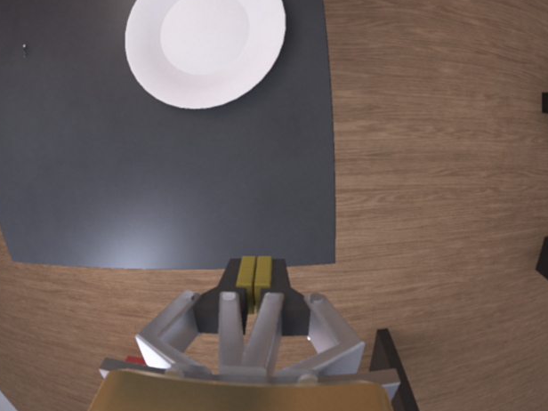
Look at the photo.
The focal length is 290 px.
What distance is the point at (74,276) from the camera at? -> 1449 mm
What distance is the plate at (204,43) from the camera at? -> 352 mm
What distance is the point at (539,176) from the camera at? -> 1150 mm
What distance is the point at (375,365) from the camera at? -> 1450 mm
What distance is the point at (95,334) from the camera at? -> 1606 mm
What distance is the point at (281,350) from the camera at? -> 1545 mm
